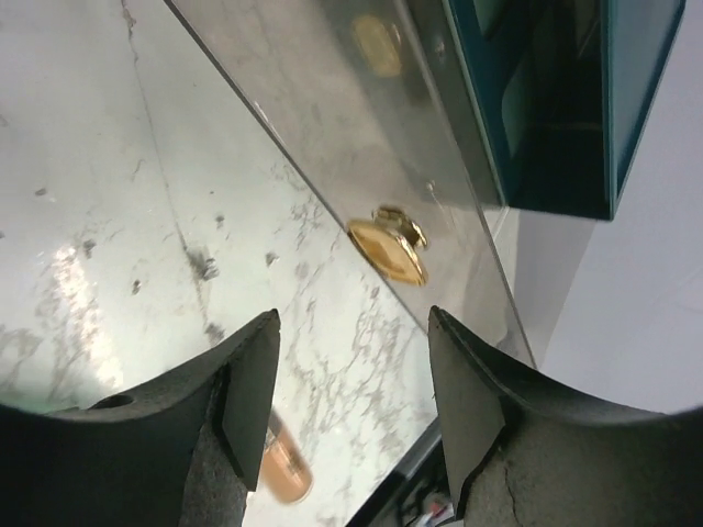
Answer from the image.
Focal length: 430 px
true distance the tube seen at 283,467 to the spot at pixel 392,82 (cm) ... 26.5
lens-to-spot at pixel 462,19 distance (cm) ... 23.8
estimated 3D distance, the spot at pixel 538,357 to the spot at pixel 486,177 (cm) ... 56.6
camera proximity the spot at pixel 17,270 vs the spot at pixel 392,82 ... spot at pixel 17,270
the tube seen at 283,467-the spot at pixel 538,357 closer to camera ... tube seen at 283,467
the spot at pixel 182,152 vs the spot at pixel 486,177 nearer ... spot at pixel 182,152
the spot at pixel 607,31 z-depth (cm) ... 19.8
